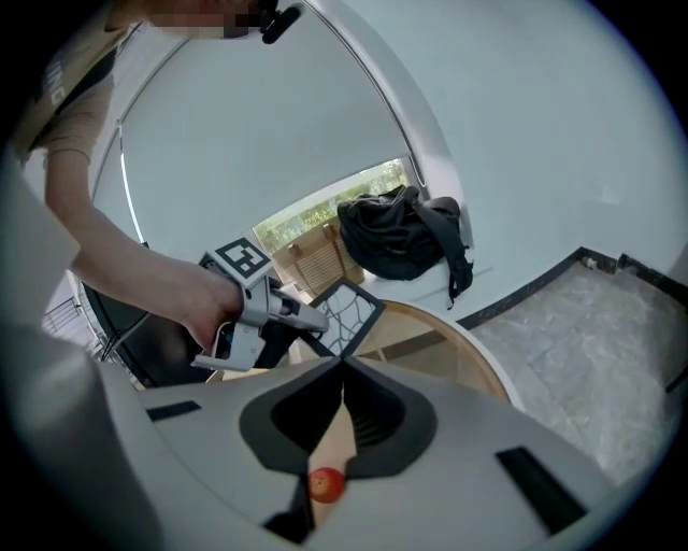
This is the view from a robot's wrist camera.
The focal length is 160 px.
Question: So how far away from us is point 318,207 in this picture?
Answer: 83.2 centimetres

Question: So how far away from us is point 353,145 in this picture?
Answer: 53.7 centimetres

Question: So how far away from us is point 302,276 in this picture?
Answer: 58.7 centimetres

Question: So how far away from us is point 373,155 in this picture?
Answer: 54.9 centimetres

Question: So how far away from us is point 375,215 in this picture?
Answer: 43.5 centimetres

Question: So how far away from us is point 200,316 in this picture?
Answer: 12.5 centimetres

